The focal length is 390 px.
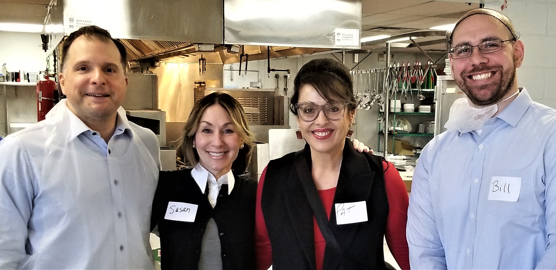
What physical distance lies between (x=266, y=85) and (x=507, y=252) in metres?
6.86

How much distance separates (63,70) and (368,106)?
366cm

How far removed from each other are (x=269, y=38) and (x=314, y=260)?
64.5 inches

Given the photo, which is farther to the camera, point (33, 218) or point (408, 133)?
point (408, 133)

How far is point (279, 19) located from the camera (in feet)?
8.47

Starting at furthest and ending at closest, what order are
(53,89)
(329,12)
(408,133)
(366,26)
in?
(408,133), (366,26), (53,89), (329,12)

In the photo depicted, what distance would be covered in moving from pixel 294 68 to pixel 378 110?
1.98 metres

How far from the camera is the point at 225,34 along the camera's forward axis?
250cm

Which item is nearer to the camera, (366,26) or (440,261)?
(440,261)

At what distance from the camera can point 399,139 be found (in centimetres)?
766

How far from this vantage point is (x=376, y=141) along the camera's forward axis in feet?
27.0

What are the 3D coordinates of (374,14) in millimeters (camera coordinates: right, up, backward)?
(934, 1159, -3745)

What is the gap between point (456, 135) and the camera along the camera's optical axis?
4.57 feet

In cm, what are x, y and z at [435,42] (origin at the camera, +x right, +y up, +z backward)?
(163, 97, -404)

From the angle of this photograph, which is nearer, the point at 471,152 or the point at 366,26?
the point at 471,152

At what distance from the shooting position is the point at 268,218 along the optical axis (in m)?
1.50

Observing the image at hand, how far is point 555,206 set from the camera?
110 centimetres

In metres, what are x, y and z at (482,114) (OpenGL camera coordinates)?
(0.68, 0.07, -1.29)

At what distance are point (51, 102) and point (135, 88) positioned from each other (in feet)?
3.32

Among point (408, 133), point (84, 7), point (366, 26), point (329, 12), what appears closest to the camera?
point (84, 7)

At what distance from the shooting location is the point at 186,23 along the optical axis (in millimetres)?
2398

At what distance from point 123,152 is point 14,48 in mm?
5825

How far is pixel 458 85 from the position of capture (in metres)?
1.35
